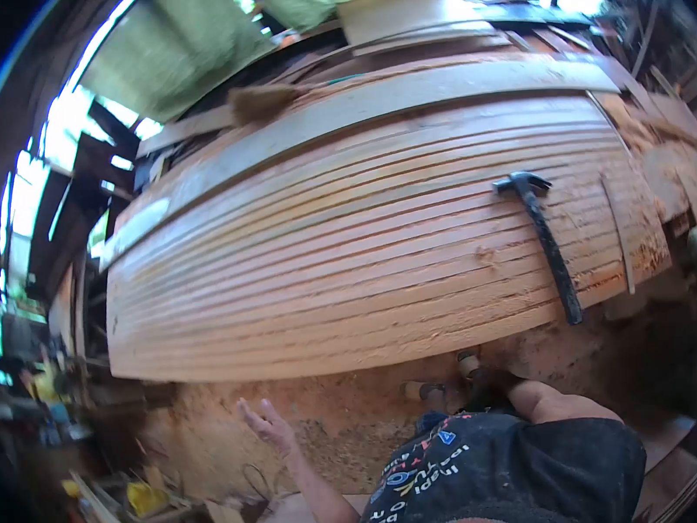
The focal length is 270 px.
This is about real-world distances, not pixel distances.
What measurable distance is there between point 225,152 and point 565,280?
0.976m

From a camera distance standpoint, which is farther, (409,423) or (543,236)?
(409,423)

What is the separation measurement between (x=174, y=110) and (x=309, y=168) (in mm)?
1205

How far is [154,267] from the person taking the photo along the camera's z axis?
720 millimetres

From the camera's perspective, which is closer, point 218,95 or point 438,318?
point 438,318

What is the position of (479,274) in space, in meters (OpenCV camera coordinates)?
(0.245, 0.023, 0.460)

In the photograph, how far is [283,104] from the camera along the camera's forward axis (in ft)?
2.276

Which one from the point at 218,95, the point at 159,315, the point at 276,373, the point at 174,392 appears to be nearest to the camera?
the point at 276,373

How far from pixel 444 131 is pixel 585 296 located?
48.8 cm

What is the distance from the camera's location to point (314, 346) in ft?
1.716

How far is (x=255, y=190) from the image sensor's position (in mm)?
675

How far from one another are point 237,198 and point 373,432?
1.208 m

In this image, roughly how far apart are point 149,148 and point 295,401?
1.804 metres

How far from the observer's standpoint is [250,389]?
149.3 centimetres

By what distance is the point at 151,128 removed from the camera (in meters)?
1.356

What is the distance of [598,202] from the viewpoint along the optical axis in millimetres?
396

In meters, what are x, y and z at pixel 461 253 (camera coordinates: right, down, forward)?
(0.215, -0.016, 0.479)

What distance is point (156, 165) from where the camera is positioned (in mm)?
1110

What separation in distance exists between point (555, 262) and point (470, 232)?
186 mm

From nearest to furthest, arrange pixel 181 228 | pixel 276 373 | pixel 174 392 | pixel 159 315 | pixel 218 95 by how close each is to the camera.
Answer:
pixel 276 373 → pixel 159 315 → pixel 181 228 → pixel 218 95 → pixel 174 392

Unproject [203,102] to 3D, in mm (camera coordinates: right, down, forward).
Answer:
(-765, -818, 1054)

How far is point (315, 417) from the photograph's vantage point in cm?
127.2

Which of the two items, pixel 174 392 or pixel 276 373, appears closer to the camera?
pixel 276 373
